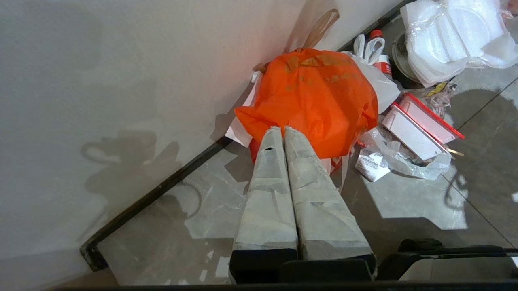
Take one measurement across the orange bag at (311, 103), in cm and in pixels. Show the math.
Physical span ≈ 24.8 cm
Endpoints: (239, 107), (377, 100)
Span in the image = √((377 - 239)² + (107 - 100)²) = 138 px
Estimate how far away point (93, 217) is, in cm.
55.6
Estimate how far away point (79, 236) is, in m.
0.586
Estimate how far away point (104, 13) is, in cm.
22.7
